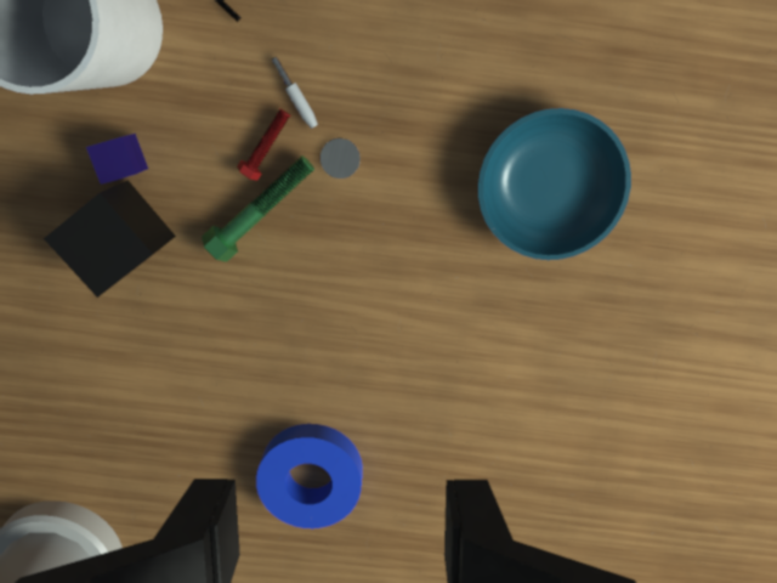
How far must I translate sideways so my jaws align with the plug at column 295, row 95?
44 mm left, more or less.
From the jaws, how far left or right is the coin at column 340, row 158?
It comes to 19 mm left.
which way in the cam pic up or down so the jaws face the bowl at column 555, row 184
It's up.
